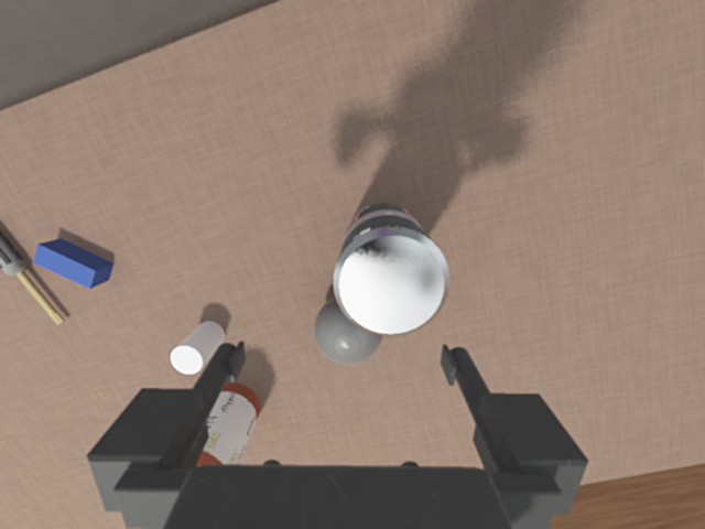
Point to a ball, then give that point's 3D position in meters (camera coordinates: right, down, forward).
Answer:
[343,336], at (-0.007, 0.057, 0.268)

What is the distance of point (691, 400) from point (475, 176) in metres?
0.319

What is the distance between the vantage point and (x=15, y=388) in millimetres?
373

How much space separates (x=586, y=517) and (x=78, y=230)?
0.892 meters

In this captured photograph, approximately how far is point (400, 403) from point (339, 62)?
0.324m

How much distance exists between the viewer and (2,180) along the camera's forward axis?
12.05 inches

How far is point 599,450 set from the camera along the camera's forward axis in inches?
14.18

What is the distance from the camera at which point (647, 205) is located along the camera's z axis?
0.286 meters

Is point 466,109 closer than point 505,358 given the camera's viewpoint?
Yes

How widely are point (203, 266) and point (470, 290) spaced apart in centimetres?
25.3

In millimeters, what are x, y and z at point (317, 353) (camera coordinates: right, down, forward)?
(-35, 90, 342)

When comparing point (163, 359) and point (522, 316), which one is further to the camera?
point (163, 359)

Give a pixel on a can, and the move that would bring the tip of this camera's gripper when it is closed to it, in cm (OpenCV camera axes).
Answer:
(390,272), offset (2.5, -3.5, 3.3)

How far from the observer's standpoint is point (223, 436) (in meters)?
0.294

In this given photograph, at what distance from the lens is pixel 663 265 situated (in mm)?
300

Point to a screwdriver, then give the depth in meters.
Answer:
(19, 268), 0.317 meters

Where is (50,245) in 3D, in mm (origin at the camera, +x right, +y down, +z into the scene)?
(-272, -17, 304)

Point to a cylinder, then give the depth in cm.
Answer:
[197,347], 29.6 cm

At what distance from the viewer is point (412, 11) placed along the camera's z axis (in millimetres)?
254

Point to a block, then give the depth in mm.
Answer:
[73,262], 301 mm

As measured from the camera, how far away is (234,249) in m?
0.315

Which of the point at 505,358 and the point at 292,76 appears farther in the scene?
the point at 505,358
